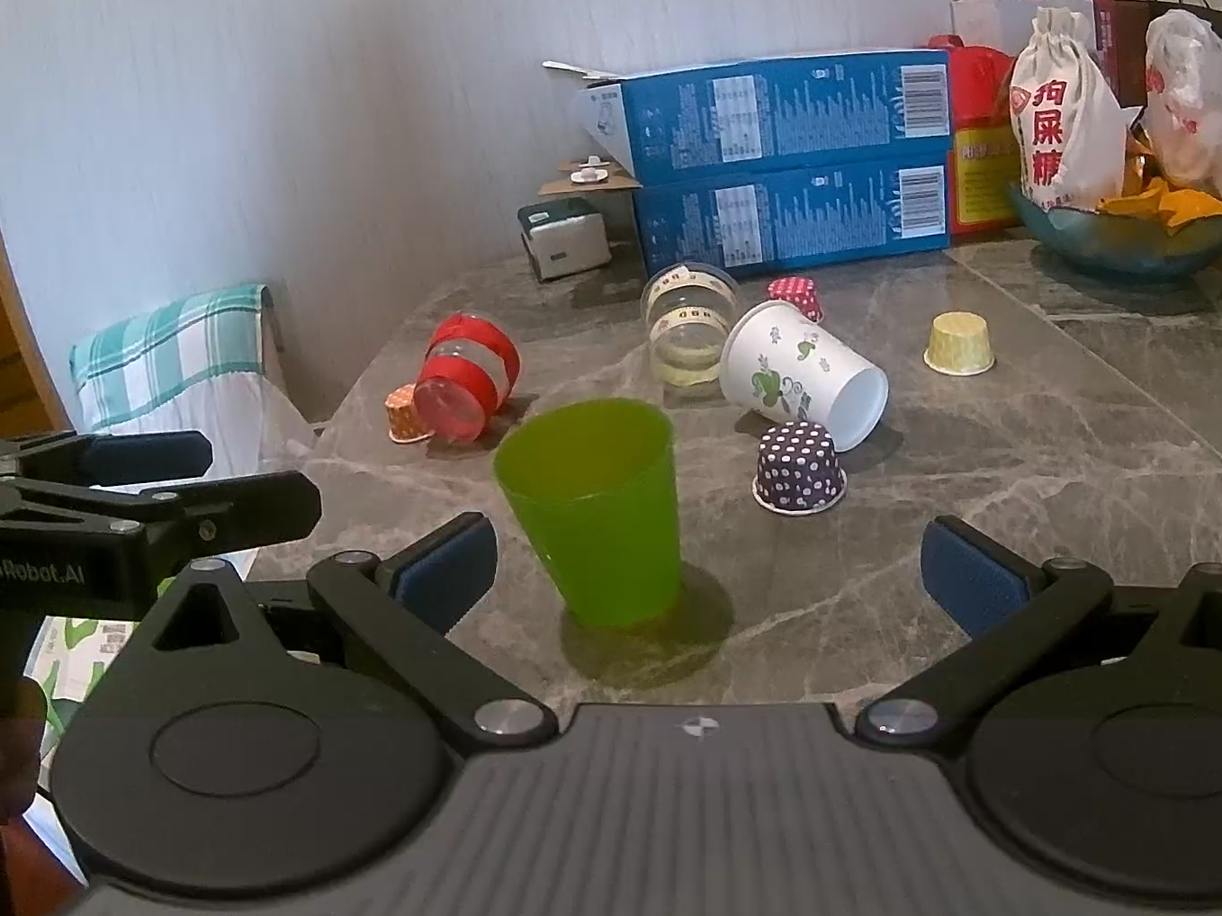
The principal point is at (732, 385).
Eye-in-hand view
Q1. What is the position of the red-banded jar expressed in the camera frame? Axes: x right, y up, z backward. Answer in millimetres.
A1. (-160, -1, -425)

